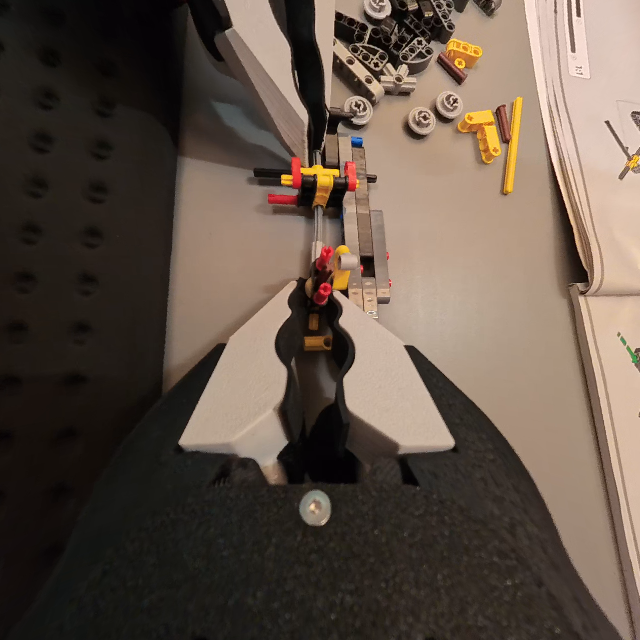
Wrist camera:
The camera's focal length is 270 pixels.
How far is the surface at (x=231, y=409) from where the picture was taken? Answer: 7cm
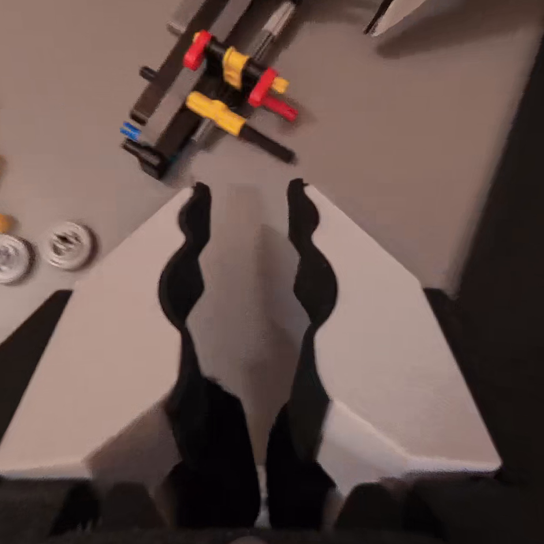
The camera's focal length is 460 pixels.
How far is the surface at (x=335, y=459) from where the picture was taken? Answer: 7cm
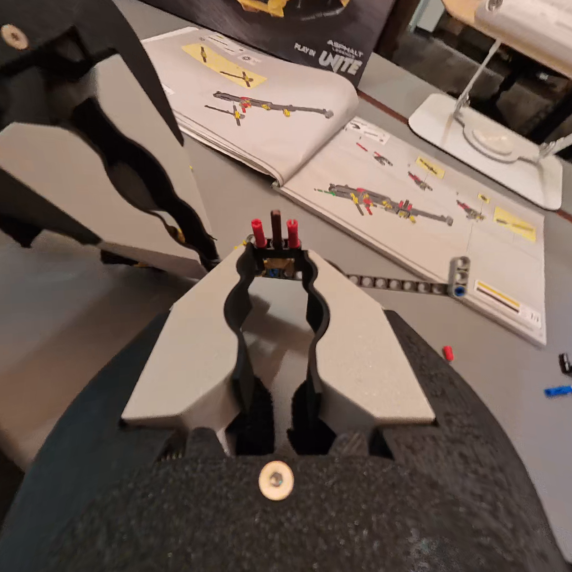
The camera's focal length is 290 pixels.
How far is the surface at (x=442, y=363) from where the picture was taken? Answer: 8cm
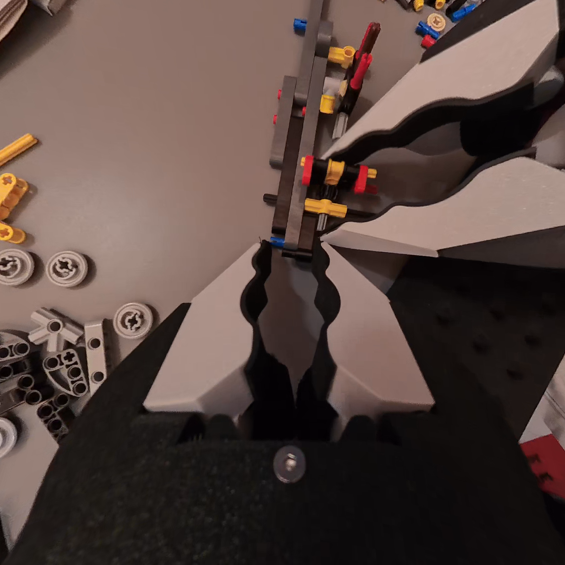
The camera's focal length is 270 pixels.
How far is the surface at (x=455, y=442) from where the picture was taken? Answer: 6cm
